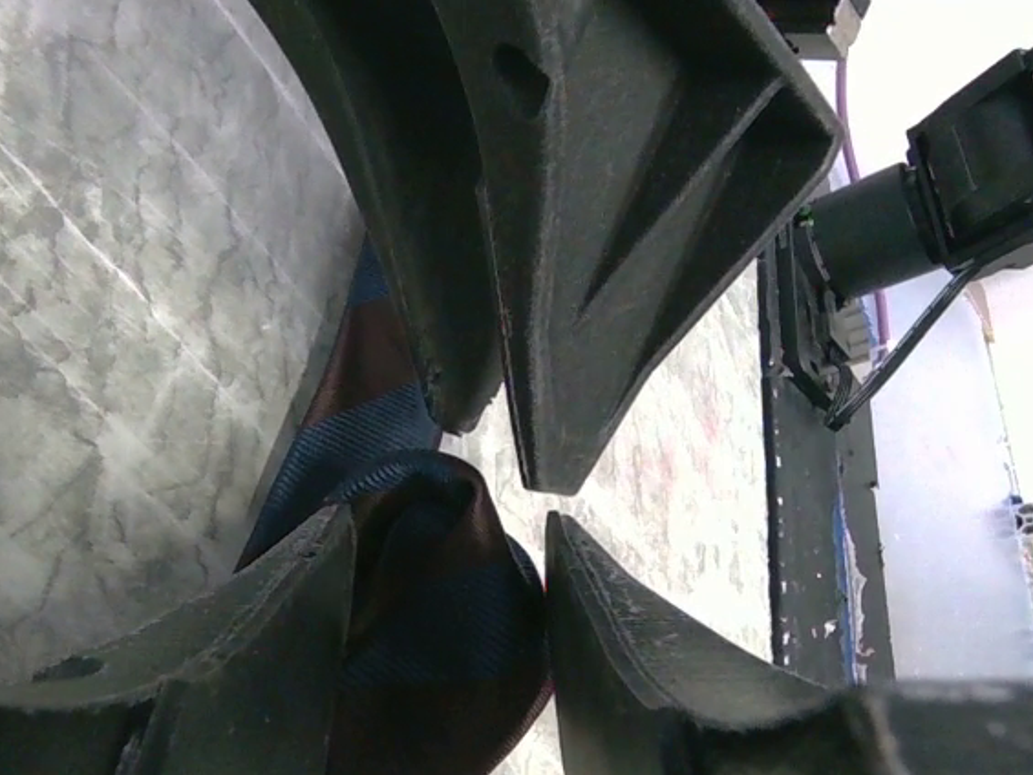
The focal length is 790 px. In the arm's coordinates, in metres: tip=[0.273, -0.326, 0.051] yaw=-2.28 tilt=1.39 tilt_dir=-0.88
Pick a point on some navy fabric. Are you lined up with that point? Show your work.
Navy fabric: at (441, 686)
Going straight down, the gripper lands at: (448, 528)
Gap right in the image ≈ 0.003 m
Gap up in the image ≈ -0.029 m
Image right, in the arm's axes = (cos(yaw), sin(yaw)) = (cos(-2.28), sin(-2.28)) = (-0.651, -0.759)
Image up, in the arm's axes = (-sin(yaw), cos(yaw)) = (0.759, -0.651)
Move = gap right × image right + gap up × image up = 0.003 × (-0.651, -0.759) + (-0.029) × (0.759, -0.651) = (-0.024, 0.017) m
New position = tip + move = (0.273, -0.326) + (-0.024, 0.017) = (0.249, -0.309) m
Length of the move = √((-0.024)² + 0.017²) = 0.029 m
Lined up (within 0.02 m)? 0.029 ≥ 0.02, so no
